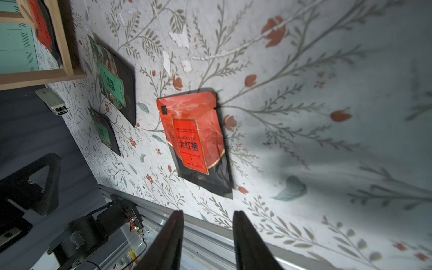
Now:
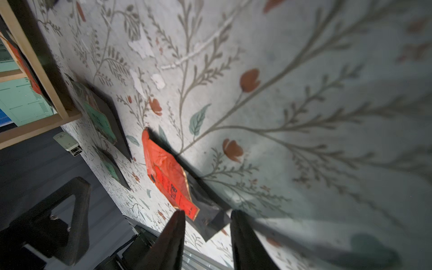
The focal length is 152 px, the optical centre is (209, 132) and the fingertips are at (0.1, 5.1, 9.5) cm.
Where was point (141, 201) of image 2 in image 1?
[129, 166]
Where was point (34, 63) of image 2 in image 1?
[55, 16]
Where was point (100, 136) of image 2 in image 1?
[102, 99]
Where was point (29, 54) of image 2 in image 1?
[53, 7]
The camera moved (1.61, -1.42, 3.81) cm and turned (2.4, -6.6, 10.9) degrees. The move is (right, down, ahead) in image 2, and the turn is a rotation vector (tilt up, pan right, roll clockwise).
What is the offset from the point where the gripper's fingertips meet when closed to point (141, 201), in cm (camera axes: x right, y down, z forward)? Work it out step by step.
In image 1: (129, 166)
Lens distortion: small, but non-square pixels can throw off triangulation
Estimated depth ~ 26.6 cm
Right of the camera ~ -12.0 cm
Down from the camera ~ 11.3 cm
From the fingertips = (right, down, depth) - fingertips = (-12.0, 11.3, 26.6) - (0.1, 5.1, 9.5) = (-12.1, 6.2, 17.1) cm
If I closed now, would that point be between the fingertips? no
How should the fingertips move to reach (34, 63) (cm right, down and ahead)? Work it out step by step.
In image 1: (55, 16)
Lens distortion: small
Without the rotation = (55, 16) rotated by (-2.4, 6.6, -10.9) degrees = (75, 62)
Shift in x = 75 - 34 = 41 px
Pixels from centre = 75 - 209 = -134 px
Depth = (focal length * move right - pixels from centre * move ahead) / shift = (152 * 1.61 - (-134) * 3.81) / 41 = (244.72 - (-510.54)) / 41 = 755.26 / 41 = 18.4 cm
Right of the camera ~ -21.3 cm
Down from the camera ~ -7.8 cm
From the fingertips = (right, down, depth) - fingertips = (-21.3, -7.8, 18.4) - (0.1, 5.1, 9.5) = (-21.4, -12.9, 8.9) cm
If I closed now, would that point be between the fingertips? no
